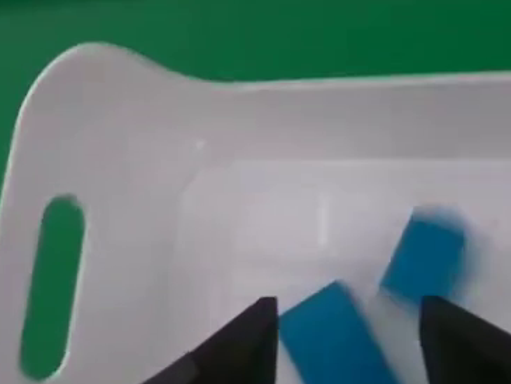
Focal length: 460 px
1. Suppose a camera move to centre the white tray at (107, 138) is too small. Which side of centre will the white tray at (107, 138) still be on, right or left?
left
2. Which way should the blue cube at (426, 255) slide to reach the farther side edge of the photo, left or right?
left
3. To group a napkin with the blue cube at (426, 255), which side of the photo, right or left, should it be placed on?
right
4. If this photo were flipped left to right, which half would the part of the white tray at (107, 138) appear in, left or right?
right
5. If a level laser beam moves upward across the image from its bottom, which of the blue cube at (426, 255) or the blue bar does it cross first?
the blue bar
